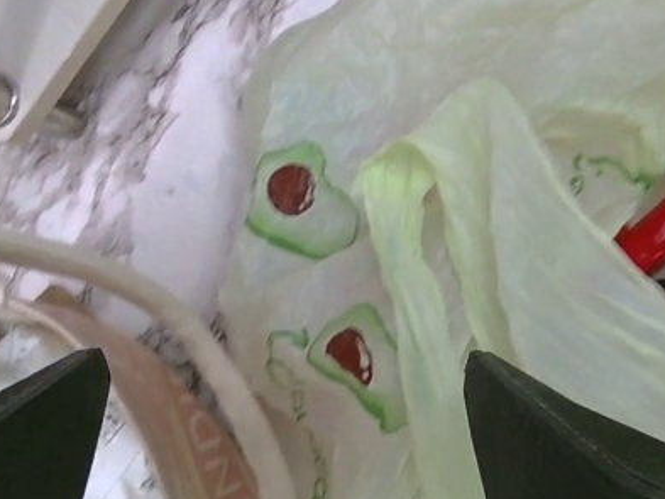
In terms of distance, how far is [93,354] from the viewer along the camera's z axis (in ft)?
0.466

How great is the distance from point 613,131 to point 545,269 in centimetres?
7.4

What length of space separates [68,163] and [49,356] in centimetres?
17.1

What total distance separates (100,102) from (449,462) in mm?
338

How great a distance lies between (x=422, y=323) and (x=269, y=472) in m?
0.146

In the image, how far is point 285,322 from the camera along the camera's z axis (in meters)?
0.250

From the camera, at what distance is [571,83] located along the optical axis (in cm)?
22.1

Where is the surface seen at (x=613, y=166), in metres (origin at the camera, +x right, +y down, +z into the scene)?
(0.100, -0.029, 0.242)

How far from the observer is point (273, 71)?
29.0cm

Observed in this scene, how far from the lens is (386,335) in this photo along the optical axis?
8.35 inches

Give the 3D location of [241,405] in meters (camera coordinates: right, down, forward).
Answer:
(-0.041, 0.070, 0.293)

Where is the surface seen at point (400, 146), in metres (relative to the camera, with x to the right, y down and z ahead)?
(0.022, -0.033, 0.216)

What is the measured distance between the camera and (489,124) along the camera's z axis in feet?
0.687

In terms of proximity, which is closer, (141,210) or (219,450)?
(219,450)

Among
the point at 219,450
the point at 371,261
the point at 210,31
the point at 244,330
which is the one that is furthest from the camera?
the point at 210,31

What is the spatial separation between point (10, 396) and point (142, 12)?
35.5 cm

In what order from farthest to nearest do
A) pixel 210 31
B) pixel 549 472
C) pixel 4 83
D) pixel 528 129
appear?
pixel 210 31 → pixel 4 83 → pixel 528 129 → pixel 549 472

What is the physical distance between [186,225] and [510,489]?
1.058 ft

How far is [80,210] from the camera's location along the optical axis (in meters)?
0.425

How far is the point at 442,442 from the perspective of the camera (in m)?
0.178

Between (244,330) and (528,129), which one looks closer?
(528,129)

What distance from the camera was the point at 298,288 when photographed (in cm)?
24.9

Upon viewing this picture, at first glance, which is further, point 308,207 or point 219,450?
point 219,450
